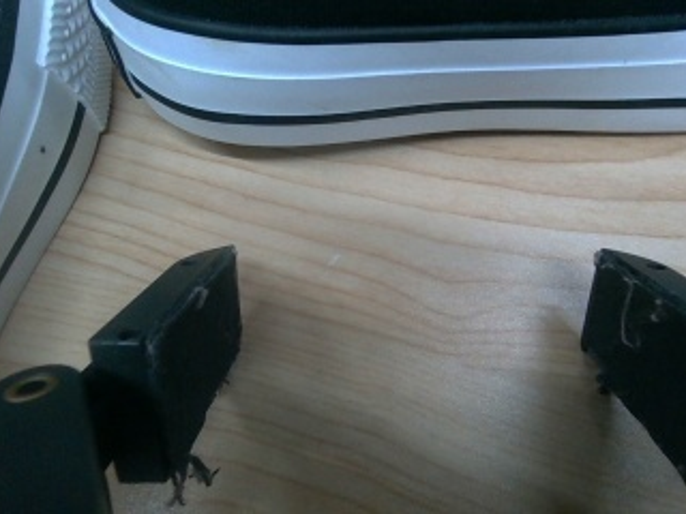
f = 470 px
### What is the distance between the camera and the point at (371, 435)?
Options: 20.4 centimeters | 9.4 centimeters | 44.0 centimeters
9.4 centimeters

### What is the distance between the camera and the point at (213, 150)?
Options: 5.0 centimeters | 3.1 centimeters | 13.1 centimeters | 8.1 centimeters
13.1 centimeters

### What is the distance between the camera and the point at (637, 200)?
Options: 5.6 centimeters | 11.7 centimeters | 1.3 centimeters | 2.7 centimeters
11.7 centimeters

### What is the distance between the camera and the point at (322, 283)?
Options: 5.8 centimeters | 21.2 centimeters | 40.7 centimeters | 11.1 centimeters
11.1 centimeters

### What is the distance between the camera and the point at (71, 135)?
Options: 21.2 centimeters | 11.9 centimeters | 6.7 centimeters | 37.9 centimeters
11.9 centimeters

### What is the distance between the camera and the point at (406, 296)?
Options: 32.5 centimeters | 6.2 centimeters | 10.8 centimeters | 18.7 centimeters
10.8 centimeters

### From this vantage point, how far off is the point at (558, 221)?
Options: 23.4 centimeters | 11.5 centimeters | 5.7 centimeters
11.5 centimeters

